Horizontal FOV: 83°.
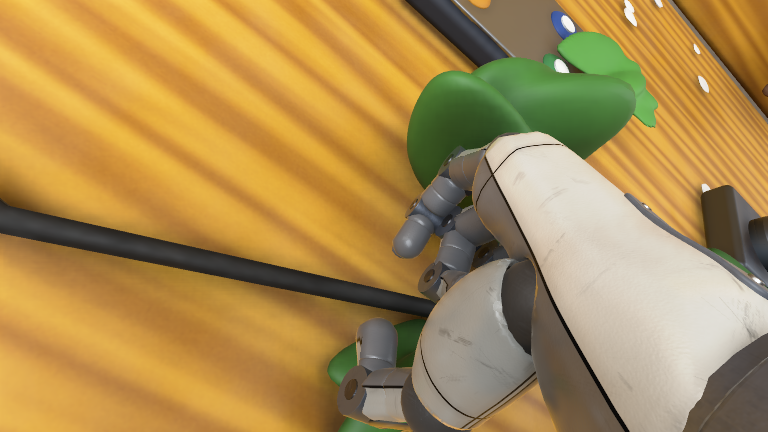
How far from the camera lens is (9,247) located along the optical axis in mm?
153

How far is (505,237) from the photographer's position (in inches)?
4.39

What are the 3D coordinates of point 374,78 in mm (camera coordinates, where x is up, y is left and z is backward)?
(90, 6, -285)

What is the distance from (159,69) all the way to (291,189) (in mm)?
82

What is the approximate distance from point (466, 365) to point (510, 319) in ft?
0.051

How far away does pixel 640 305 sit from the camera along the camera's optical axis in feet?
0.235

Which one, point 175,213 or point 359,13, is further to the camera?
point 359,13

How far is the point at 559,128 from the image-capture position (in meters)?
0.225

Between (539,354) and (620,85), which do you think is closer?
(539,354)

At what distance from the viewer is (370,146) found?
263mm

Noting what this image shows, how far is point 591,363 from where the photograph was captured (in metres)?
0.072

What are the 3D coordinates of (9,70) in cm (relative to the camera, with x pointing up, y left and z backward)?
(5.7, 14.6, -17.1)

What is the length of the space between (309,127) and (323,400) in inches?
5.53

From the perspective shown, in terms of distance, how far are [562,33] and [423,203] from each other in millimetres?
300

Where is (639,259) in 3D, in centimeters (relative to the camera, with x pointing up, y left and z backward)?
(-0.8, -4.5, -7.8)

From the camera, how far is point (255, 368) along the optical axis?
185mm

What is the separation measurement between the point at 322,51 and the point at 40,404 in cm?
21.7

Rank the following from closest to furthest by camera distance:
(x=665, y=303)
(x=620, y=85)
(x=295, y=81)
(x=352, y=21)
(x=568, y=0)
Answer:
(x=665, y=303) → (x=620, y=85) → (x=295, y=81) → (x=352, y=21) → (x=568, y=0)

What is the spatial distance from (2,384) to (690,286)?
191 millimetres

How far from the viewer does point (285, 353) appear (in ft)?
0.636

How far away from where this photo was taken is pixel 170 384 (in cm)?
16.6

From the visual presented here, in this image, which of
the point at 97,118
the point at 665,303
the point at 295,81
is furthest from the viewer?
the point at 295,81

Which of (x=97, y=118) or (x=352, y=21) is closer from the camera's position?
(x=97, y=118)
